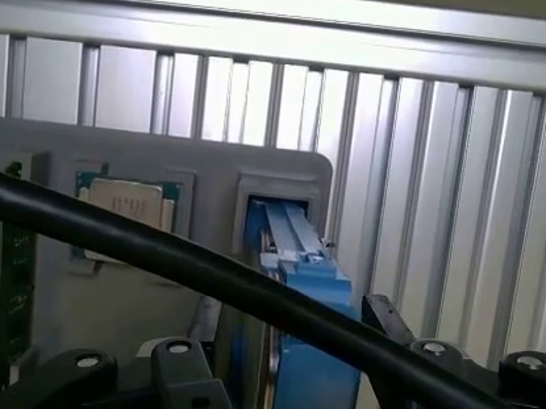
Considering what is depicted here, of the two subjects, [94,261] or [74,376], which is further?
[94,261]

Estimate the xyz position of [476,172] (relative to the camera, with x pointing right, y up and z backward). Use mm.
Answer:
(110, 17, -283)

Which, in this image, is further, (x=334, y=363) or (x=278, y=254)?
(x=278, y=254)

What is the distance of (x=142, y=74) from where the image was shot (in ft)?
0.878

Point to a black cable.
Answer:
(99, 229)

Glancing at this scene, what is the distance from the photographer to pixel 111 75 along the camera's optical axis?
0.267 metres

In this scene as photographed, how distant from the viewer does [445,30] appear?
26.8 cm

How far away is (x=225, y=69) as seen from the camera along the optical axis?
0.883 ft

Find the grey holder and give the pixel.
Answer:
[217, 163]

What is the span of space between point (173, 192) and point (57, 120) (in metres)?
0.075

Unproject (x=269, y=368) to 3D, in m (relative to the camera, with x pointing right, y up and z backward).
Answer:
(-0.001, -0.039, -0.124)

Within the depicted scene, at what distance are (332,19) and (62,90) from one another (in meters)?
0.147

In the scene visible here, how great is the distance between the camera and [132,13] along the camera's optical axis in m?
0.264

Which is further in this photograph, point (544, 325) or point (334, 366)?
point (544, 325)

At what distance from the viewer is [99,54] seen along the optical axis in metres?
0.268

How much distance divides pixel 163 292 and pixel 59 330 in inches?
2.45

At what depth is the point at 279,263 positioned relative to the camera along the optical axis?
0.142 metres

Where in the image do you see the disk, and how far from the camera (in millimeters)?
(316, 387), 124 millimeters

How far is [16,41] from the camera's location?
0.869 ft

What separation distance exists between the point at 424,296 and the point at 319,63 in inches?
5.51
